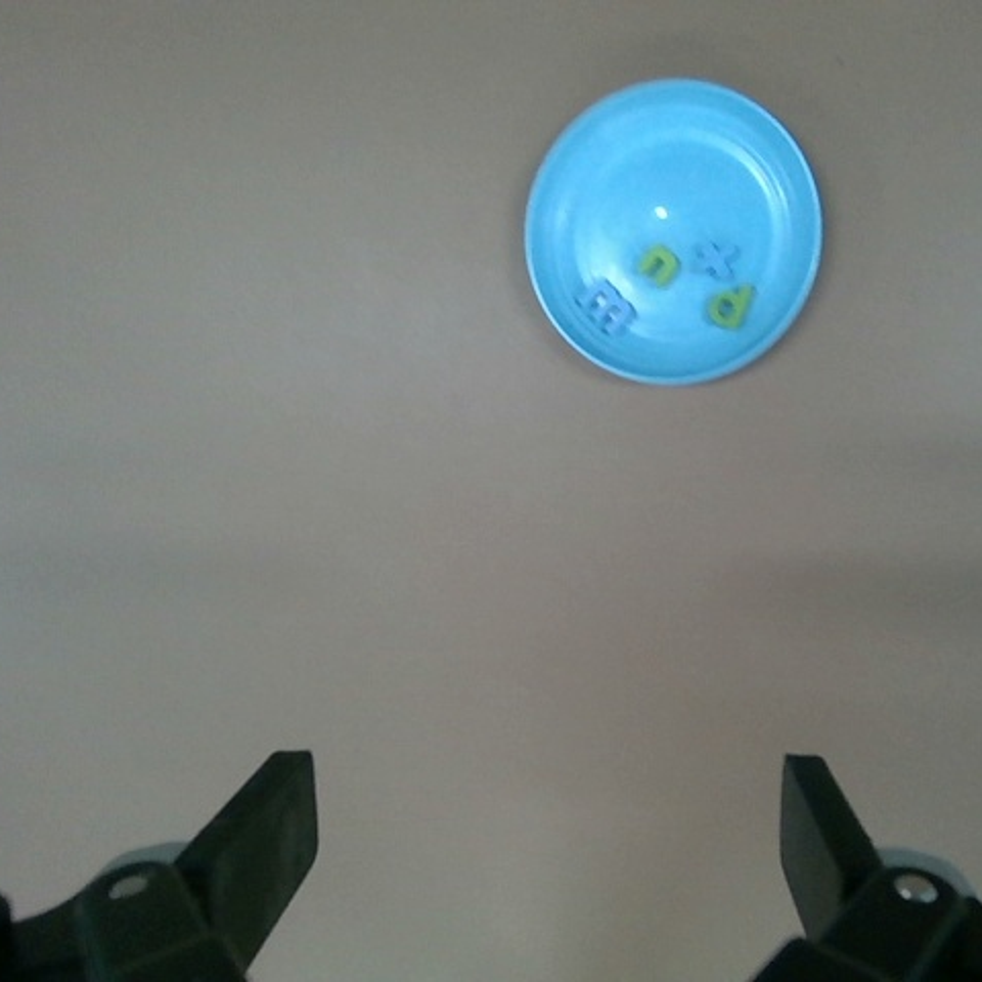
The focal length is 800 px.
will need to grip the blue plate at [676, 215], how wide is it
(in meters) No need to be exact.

0.20

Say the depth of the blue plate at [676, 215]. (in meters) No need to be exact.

0.55

